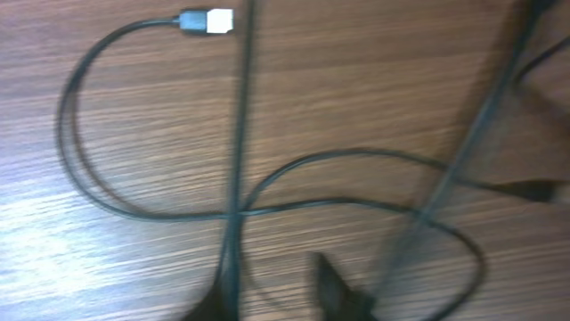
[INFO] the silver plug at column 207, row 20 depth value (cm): 18
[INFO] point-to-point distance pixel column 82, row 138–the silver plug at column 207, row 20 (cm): 10
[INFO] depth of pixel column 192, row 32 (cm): 18
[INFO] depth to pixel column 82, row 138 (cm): 17
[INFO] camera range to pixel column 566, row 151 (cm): 17
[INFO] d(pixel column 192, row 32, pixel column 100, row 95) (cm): 7
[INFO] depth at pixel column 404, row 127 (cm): 17
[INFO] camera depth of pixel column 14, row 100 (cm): 17
